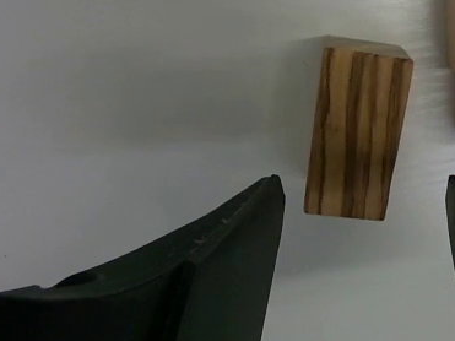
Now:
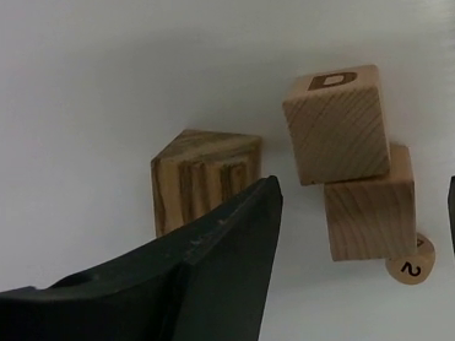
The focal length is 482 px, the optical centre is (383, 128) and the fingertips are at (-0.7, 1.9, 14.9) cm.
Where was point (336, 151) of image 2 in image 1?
out of view
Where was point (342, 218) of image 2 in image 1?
out of view
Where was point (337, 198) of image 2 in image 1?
out of view
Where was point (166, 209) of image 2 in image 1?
[331, 102]
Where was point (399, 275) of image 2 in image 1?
out of view
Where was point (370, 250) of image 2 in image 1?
out of view
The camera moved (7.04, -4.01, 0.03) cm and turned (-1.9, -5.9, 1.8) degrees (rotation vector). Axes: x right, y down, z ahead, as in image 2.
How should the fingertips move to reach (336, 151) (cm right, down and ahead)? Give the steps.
In image 1: out of view, so can't triangulate
Depth ~ 15.2 cm
Right of the camera = (x - centre x) * depth / focal length = (336 - 383) * 15.2 / 482 = -1.5 cm
Down from the camera = (y - centre y) * depth / focal length = (151 - 128) * 15.2 / 482 = 0.7 cm
Offset = (right, down, depth) - fingertips = (-1.5, 0.7, 15.2) - (-0.7, 1.9, 14.9) = (-0.8, -1.2, 0.3) cm
Would the fingertips close on that exact spot? maybe
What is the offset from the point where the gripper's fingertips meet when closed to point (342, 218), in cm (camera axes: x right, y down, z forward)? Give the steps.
In image 1: out of view, so can't triangulate
Depth ~ 16.0 cm
Right of the camera = (x - centre x) * depth / focal length = (342 - 383) * 16.0 / 482 = -1.4 cm
Down from the camera = (y - centre y) * depth / focal length = (218 - 128) * 16.0 / 482 = 3.0 cm
Offset = (right, down, depth) - fingertips = (-1.4, 3.0, 16.0) - (-0.7, 1.9, 14.9) = (-0.7, 1.1, 1.1) cm
Would the fingertips close on that exact spot? maybe
